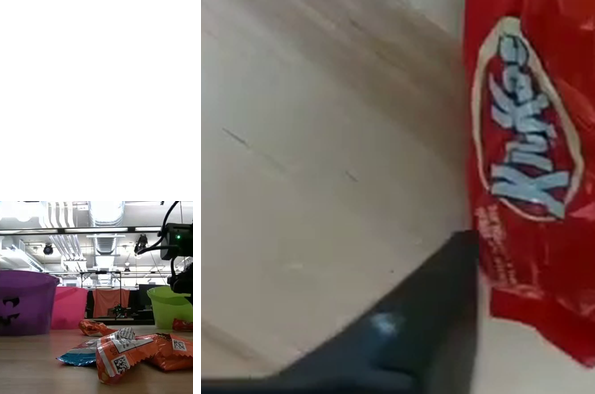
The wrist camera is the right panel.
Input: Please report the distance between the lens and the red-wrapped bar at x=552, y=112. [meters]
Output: 0.085 m, roughly.
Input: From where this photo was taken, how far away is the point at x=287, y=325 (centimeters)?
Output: Roughly 12.6 cm.
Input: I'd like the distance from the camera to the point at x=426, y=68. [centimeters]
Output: Roughly 10.7 cm from the viewpoint.
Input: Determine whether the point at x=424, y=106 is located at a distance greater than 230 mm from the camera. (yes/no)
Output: No
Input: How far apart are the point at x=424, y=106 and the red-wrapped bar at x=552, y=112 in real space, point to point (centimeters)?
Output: roughly 3.1 cm
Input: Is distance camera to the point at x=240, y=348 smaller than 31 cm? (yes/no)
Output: Yes
